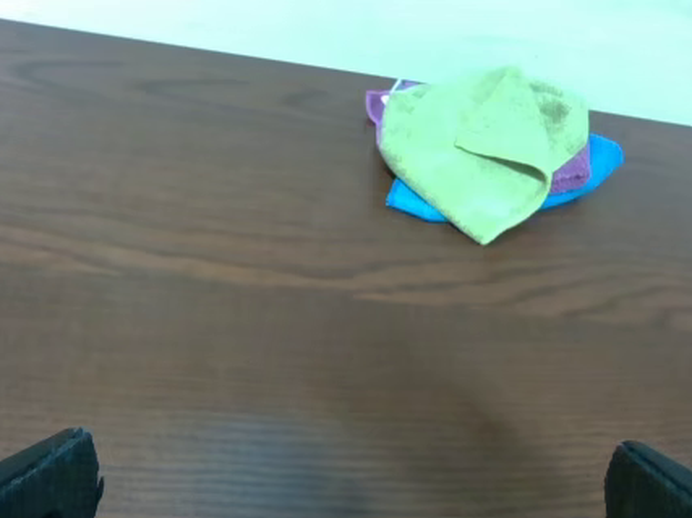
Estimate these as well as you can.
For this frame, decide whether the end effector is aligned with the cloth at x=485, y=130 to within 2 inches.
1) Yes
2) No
2
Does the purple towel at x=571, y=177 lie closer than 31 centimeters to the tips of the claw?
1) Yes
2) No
2
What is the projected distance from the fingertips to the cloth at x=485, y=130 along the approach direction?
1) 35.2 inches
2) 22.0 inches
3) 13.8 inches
3
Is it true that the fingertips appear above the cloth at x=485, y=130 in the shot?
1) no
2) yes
1
